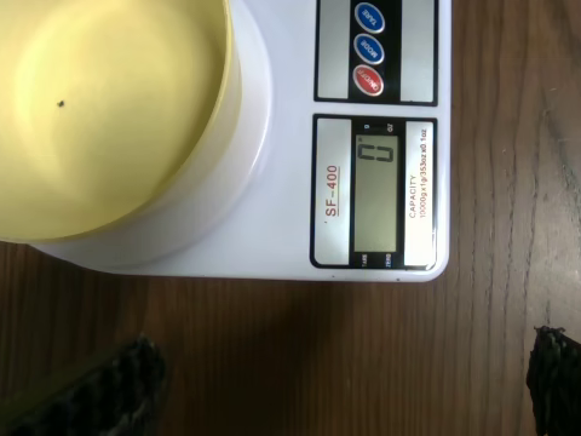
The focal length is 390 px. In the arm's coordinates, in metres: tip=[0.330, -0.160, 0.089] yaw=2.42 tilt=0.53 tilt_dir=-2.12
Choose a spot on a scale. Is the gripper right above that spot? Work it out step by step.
Scale: at (327, 183)
Spot straight below the gripper: (365, 301)
Gap right in the picture ≈ -0.016 m
Gap up in the picture ≈ 0.054 m
Picture right, in the arm's axes = (cos(yaw), sin(yaw)) = (cos(2.42), sin(2.42)) = (-0.751, 0.661)
Picture up, in the arm's axes = (-sin(yaw), cos(yaw)) = (-0.661, -0.751)
Move = gap right × picture right + gap up × picture up = -0.016 × (-0.751, 0.661) + 0.054 × (-0.661, -0.751) = (-0.024, -0.051) m
Goal = tip + move = (0.330, -0.160) + (-0.024, -0.051) = (0.306, -0.211) m
Length of the move = √((-0.024)² + (-0.051)²) = 0.056 m
Lined up (within 0.02 m)? 0.056 ≥ 0.02, so no
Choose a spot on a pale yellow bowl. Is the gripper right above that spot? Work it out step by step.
Pale yellow bowl: at (96, 78)
Spot straight below the gripper: (365, 301)
Gap right in the picture ≈ -0.109 m
Gap up in the picture ≈ 0.095 m
Picture right, in the arm's axes = (cos(yaw), sin(yaw)) = (cos(2.42), sin(2.42)) = (-0.751, 0.661)
Picture up, in the arm's axes = (-sin(yaw), cos(yaw)) = (-0.661, -0.751)
Move = gap right × picture right + gap up × picture up = -0.109 × (-0.751, 0.661) + 0.095 × (-0.661, -0.751) = (0.019, -0.143) m
Goal = tip + move = (0.330, -0.160) + (0.019, -0.143) = (0.349, -0.303) m
Length of the move = √(0.019² + (-0.143)²) = 0.144 m
Lined up (within 0.02 m)? 0.144 ≥ 0.02, so no
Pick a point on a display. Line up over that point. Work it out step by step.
Display: at (375, 147)
Spot straight below the gripper: (365, 301)
Gap right in the picture ≈ 0.005 m
Gap up in the picture ≈ 0.071 m
Picture right, in the arm's axes = (cos(yaw), sin(yaw)) = (cos(2.42), sin(2.42)) = (-0.751, 0.661)
Picture up, in the arm's axes = (-sin(yaw), cos(yaw)) = (-0.661, -0.751)
Move = gap right × picture right + gap up × picture up = 0.005 × (-0.751, 0.661) + 0.071 × (-0.661, -0.751) = (-0.051, -0.050) m
Goal = tip + move = (0.330, -0.160) + (-0.051, -0.050) = (0.279, -0.210) m
Length of the move = √((-0.051)² + (-0.050)²) = 0.071 m
Lined up before moving (within 0.02 m)? 0.071 ≥ 0.02, so no
